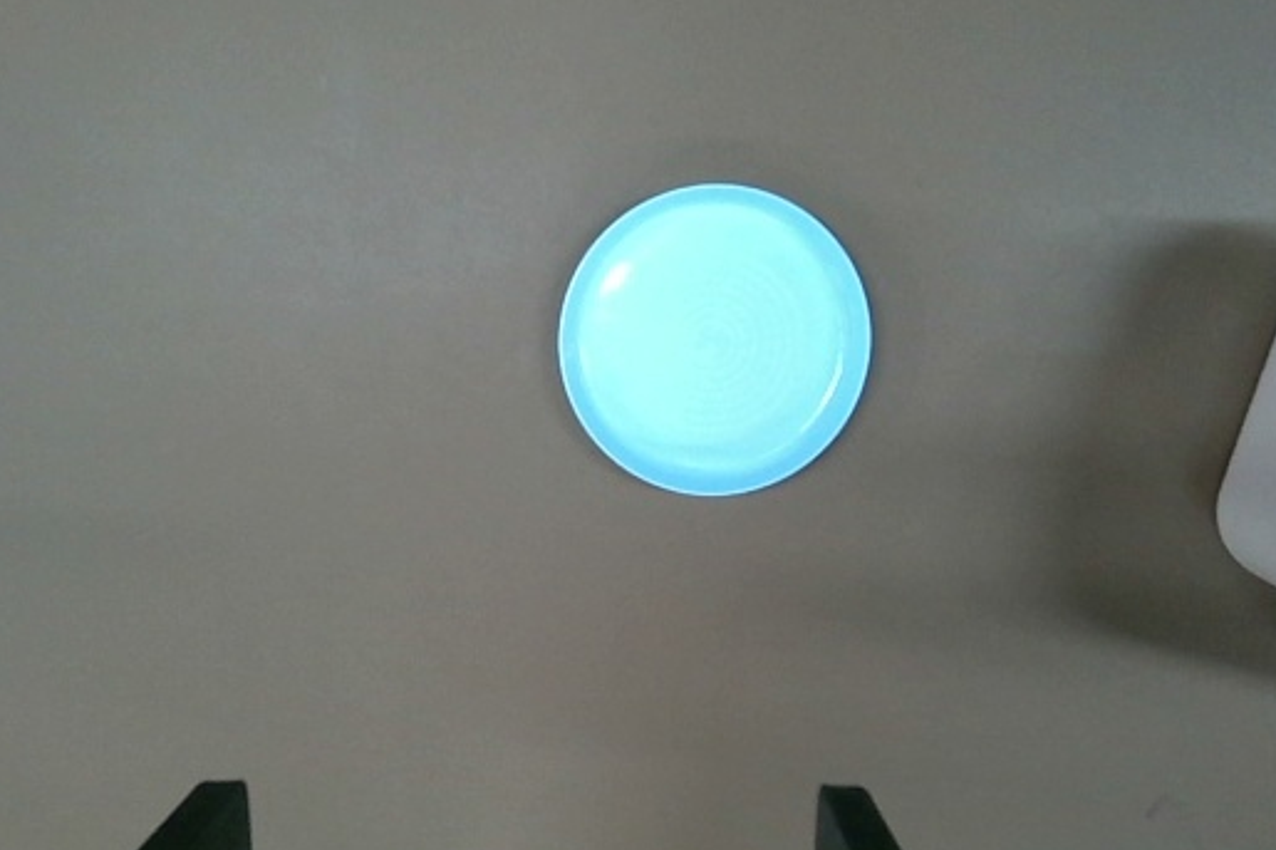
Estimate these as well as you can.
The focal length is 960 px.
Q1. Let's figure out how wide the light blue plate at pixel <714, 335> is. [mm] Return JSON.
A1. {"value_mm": 186}

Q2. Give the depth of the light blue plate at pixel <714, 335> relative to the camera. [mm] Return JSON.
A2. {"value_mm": 589}

